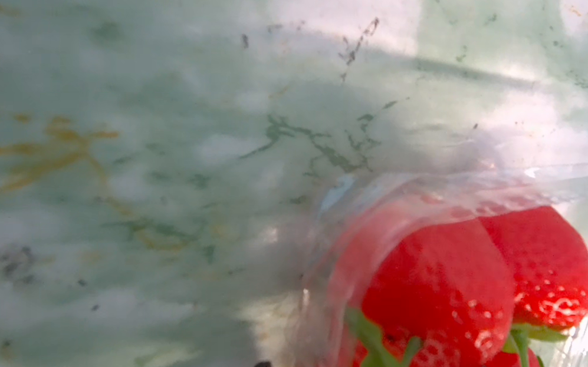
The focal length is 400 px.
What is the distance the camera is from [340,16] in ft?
0.273

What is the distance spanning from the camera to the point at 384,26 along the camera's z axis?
8.8cm

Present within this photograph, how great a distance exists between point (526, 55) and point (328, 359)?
0.098 meters

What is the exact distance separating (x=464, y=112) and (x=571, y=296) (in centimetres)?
5.6

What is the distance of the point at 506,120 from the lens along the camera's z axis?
0.114m

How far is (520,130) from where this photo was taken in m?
0.118

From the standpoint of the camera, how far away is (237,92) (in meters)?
0.081

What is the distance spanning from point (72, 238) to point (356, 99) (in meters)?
0.062

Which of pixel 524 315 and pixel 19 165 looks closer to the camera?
pixel 19 165

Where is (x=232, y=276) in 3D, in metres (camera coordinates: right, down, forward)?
(-0.013, 0.019, 0.095)

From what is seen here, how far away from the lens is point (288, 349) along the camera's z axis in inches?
4.31

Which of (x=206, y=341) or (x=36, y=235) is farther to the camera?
(x=206, y=341)

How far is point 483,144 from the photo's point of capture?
0.113m

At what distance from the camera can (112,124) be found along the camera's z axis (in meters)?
0.075

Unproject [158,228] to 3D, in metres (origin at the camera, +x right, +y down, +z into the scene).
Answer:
(-0.026, 0.008, 0.085)

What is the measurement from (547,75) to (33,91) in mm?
131

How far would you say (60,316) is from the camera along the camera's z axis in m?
0.084

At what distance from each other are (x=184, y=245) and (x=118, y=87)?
0.032 metres

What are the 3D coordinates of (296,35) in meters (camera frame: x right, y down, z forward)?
(0.001, -0.029, 0.081)

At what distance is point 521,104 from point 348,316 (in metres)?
0.082
